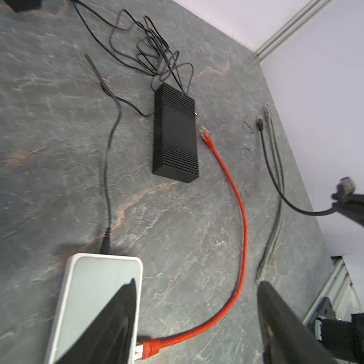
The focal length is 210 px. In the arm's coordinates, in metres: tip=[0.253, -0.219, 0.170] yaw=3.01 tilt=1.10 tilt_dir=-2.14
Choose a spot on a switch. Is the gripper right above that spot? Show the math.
Switch: pixel (92, 284)
Spot straight below the gripper: (94, 295)
Gap right in the picture ≈ -0.004 m
Gap up in the picture ≈ 0.009 m
Picture right, in the arm's axes = (cos(yaw), sin(yaw)) = (cos(3.01), sin(3.01)) = (-0.991, 0.131)
Picture up, in the arm's axes = (-sin(yaw), cos(yaw)) = (-0.131, -0.991)
Move = gap right · picture right + gap up · picture up = -0.004 · (-0.991, 0.131) + 0.009 · (-0.131, -0.991) = (0.003, -0.009) m
New position = tip + move = (0.253, -0.219) + (0.003, -0.009) = (0.256, -0.228) m
Distance to move = √(0.003² + (-0.009)²) = 0.009 m
Lined up (within 0.02 m)? 0.009 < 0.02, so yes
